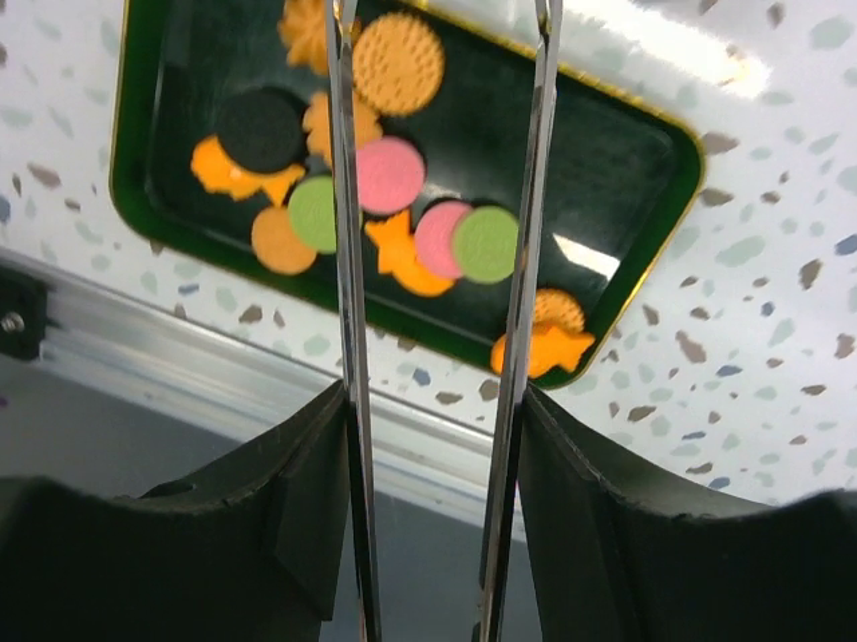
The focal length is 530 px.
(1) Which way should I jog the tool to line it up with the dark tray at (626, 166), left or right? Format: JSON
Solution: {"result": "right"}
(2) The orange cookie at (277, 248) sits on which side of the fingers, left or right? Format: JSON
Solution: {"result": "left"}
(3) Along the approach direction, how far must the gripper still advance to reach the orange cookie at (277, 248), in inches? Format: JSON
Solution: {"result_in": 6.6}
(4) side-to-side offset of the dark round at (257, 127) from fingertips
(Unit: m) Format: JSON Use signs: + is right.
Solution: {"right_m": -0.097}
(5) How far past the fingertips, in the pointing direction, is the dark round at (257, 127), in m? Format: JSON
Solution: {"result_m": 0.184}
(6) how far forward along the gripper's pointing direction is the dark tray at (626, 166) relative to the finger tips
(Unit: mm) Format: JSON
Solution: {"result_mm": 182}
